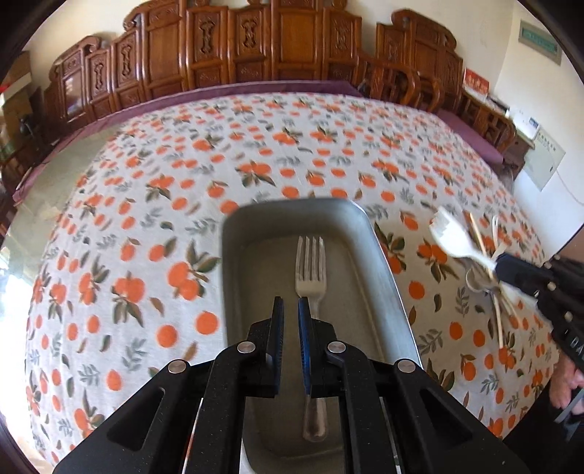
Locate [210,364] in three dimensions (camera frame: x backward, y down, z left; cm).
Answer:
(-7.5, 4.6, 3.2)

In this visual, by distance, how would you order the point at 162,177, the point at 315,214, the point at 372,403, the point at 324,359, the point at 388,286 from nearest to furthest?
the point at 372,403
the point at 324,359
the point at 388,286
the point at 315,214
the point at 162,177

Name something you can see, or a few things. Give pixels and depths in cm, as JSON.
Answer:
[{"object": "metal fork", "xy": [310, 269], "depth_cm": 20.1}, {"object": "grey metal tray", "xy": [386, 269], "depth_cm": 15.8}]

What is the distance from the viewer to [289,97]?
0.481 metres

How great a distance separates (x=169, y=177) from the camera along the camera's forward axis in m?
0.283

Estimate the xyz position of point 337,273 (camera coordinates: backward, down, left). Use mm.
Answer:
(-208, 24, -43)

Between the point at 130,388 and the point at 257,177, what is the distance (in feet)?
0.935

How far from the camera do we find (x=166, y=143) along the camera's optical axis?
13.42 inches

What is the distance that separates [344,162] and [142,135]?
16.78 inches

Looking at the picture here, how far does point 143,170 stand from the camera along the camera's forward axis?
0.966 feet

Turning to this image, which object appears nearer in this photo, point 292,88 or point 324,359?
point 324,359

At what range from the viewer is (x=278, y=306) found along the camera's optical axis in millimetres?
112

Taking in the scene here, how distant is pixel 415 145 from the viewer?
1.274 ft

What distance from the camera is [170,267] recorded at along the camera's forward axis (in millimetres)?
205

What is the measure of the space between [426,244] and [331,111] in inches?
14.76

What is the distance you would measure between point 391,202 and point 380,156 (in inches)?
4.56

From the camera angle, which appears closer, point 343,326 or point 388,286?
point 388,286

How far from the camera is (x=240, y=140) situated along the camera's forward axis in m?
0.340
